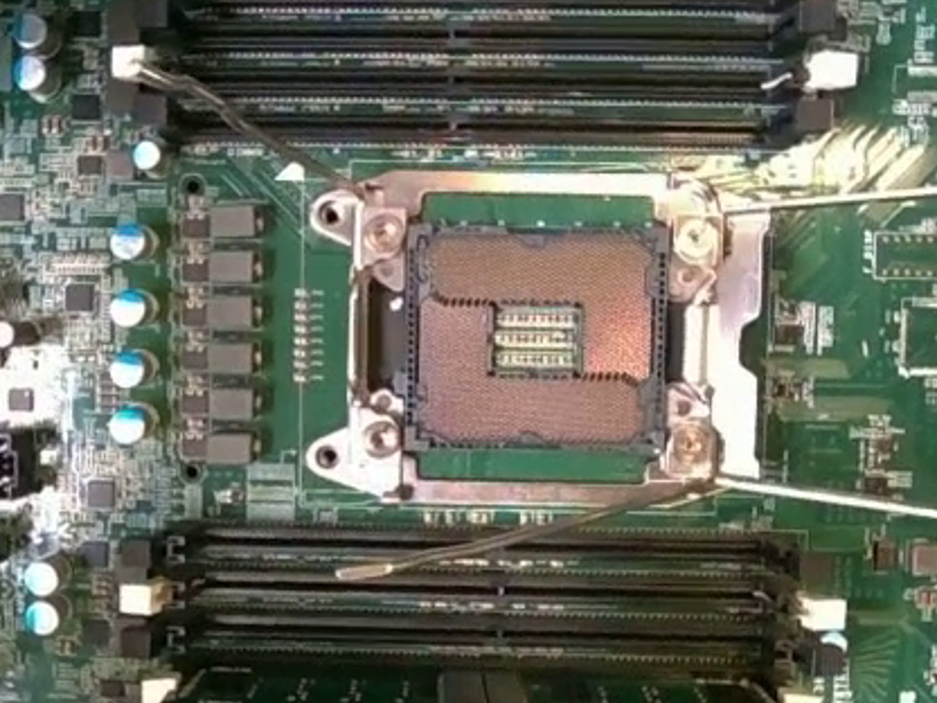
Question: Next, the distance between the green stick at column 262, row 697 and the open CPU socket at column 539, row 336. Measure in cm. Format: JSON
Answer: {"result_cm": 10.1}

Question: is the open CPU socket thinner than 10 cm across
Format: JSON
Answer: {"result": true}

